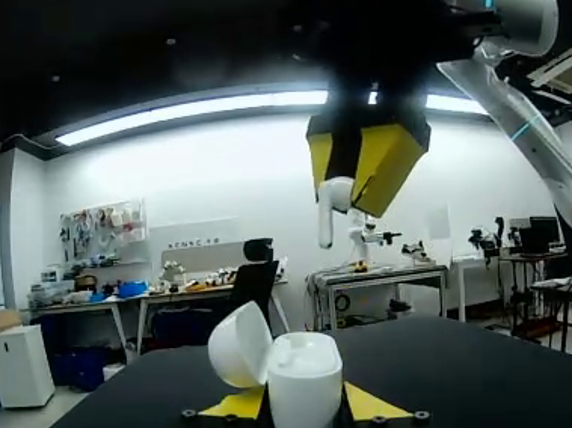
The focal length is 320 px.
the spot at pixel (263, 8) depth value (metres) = 2.6
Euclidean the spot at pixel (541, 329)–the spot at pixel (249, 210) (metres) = 3.1
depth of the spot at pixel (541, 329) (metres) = 2.2
